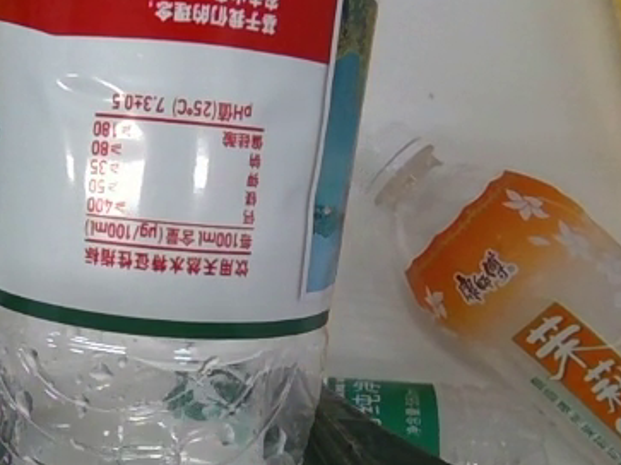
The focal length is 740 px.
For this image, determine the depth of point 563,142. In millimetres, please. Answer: Depth: 341 millimetres.
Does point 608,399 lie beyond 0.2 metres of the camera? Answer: Yes.
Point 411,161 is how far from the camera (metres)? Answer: 0.293 metres from the camera.
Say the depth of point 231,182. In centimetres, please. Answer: Depth: 9.2 centimetres.
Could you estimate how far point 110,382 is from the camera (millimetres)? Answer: Approximately 91 millimetres.
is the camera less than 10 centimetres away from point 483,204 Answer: No.
